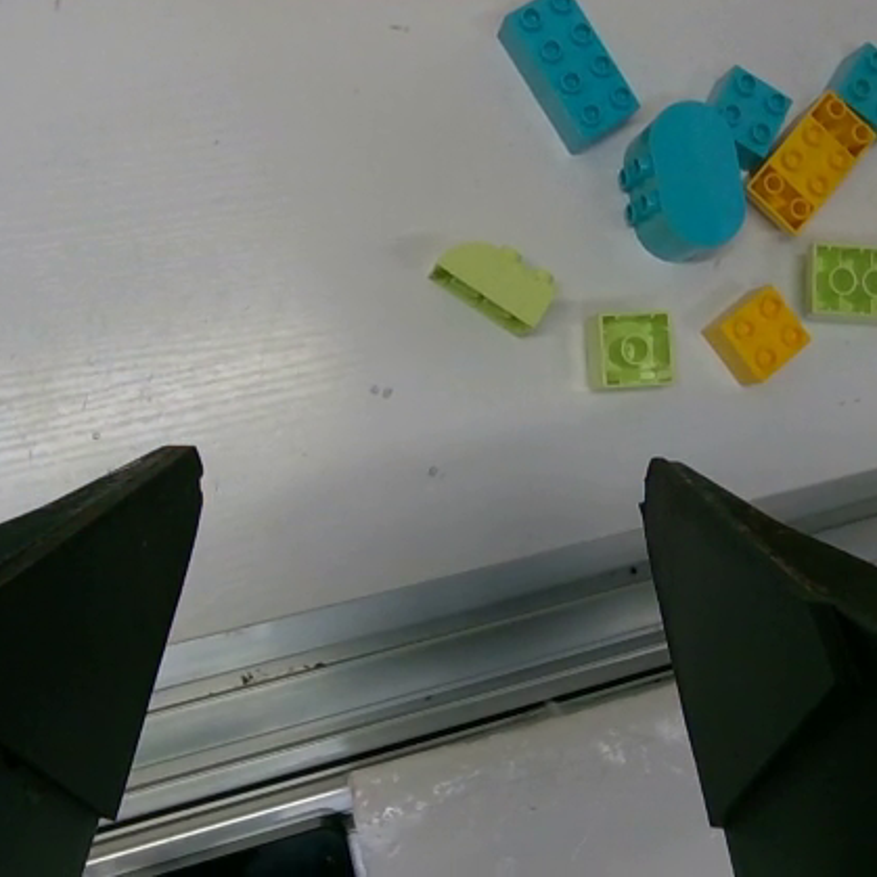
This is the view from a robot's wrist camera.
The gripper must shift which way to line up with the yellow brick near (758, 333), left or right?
It's right for the yellow brick near (758, 333).
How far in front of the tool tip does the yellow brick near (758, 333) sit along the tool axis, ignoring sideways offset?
About 162 millimetres along the axis.
